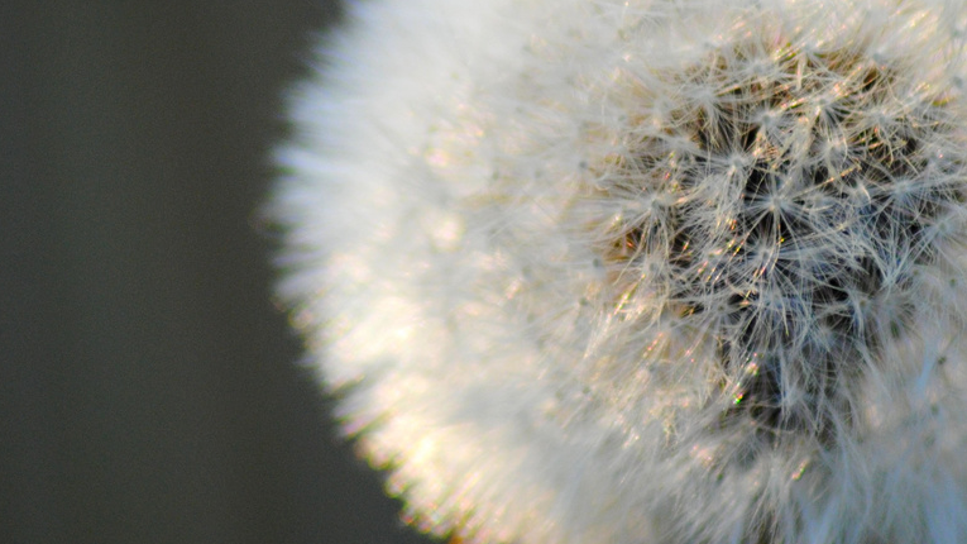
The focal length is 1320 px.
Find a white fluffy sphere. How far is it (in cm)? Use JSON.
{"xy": [786, 176], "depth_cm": 5.2}
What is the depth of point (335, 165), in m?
0.06
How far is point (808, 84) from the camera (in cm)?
5.3
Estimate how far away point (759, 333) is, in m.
0.05
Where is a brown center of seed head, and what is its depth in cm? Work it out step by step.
Position in the image: (785, 215)
Endpoints: (769, 426), (796, 48)
Span in pixels = √((796 − 769)² + (426 − 48)²) = 379 px
Physical span ≈ 1.5 cm
Distance = focal length × physical span ÷ span in pixels = 1320 × 1.5 ÷ 379 = 5.2 cm
